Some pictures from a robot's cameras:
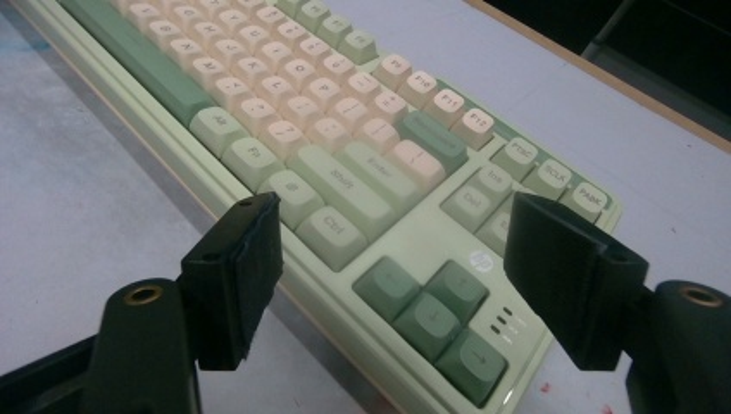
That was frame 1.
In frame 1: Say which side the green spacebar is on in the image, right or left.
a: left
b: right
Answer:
a
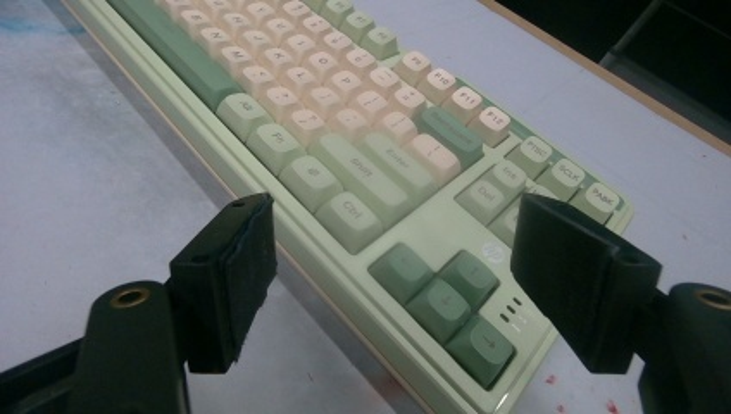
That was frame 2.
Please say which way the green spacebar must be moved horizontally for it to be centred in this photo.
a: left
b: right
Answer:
b
